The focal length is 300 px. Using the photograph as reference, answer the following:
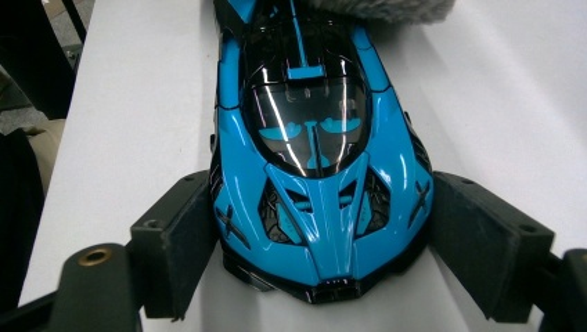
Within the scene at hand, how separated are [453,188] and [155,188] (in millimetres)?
105

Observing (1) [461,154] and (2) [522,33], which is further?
(2) [522,33]

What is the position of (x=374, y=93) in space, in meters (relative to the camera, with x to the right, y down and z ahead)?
(0.025, -0.023, 0.094)

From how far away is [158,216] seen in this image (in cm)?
6.4

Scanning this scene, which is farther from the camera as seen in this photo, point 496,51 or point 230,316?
point 496,51

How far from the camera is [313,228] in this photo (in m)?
0.08

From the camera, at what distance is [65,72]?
1.235ft

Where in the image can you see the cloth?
(381,7)

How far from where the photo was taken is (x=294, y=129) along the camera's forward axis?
0.09 metres

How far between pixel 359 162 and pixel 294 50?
40 millimetres

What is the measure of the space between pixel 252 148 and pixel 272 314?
0.05 metres

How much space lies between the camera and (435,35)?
0.16 m

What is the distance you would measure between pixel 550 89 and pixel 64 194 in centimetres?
21.5

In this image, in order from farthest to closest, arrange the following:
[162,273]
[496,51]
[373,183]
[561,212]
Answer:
[496,51]
[561,212]
[373,183]
[162,273]

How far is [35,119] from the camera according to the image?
3.404 ft

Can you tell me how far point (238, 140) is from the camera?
87mm

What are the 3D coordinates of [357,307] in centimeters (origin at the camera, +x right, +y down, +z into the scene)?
(2.0, 4.5, 9.4)

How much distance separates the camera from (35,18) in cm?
31.9
